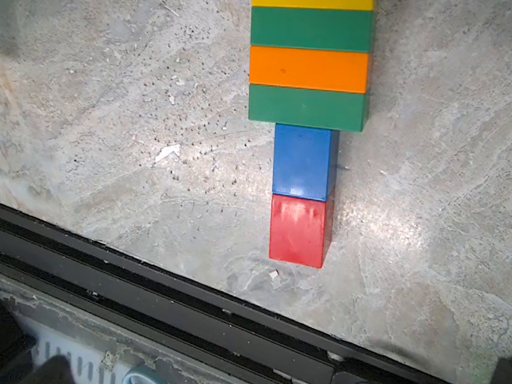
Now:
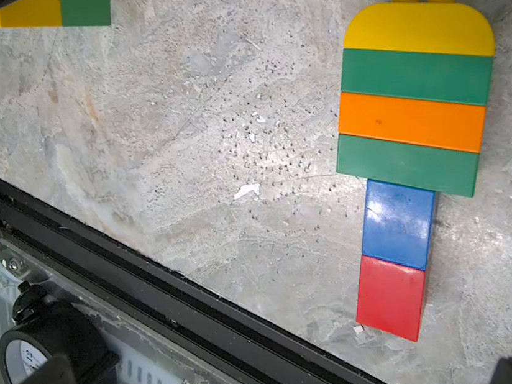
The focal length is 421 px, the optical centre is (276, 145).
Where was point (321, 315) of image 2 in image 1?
[240, 266]
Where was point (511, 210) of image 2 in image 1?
[396, 150]
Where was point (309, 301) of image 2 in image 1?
[228, 254]
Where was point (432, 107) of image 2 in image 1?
[326, 56]
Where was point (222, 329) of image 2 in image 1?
[145, 293]
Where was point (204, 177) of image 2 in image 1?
[125, 142]
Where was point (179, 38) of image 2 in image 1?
[99, 6]
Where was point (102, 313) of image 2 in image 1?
[17, 295]
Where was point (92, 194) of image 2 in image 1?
[5, 169]
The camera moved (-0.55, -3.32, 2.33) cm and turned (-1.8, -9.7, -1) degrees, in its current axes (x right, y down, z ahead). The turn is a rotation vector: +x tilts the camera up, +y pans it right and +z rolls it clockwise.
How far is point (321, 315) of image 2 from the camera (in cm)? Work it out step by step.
In image 1: (240, 266)
Lens distortion: small, but non-square pixels can throw off triangulation
Estimated depth ≈ 27.2 cm
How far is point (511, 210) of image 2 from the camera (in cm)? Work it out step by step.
In image 1: (396, 150)
Lens distortion: small
Corrected for the turn = (396, 150) rotated by (1.8, 9.7, 1) degrees = (478, 140)
Disparity in y = 140 - 210 = -70 px
Pixels from centre = 140 - 145 = -5 px
Depth = (focal length * move down - pixels from centre * move ahead) / disparity = (421 * (-3.32) - (-5) * 2.33) / (-70) = (-1397.72 - (-11.65)) / (-70) = -1386.07 / (-70) = 19.8 cm
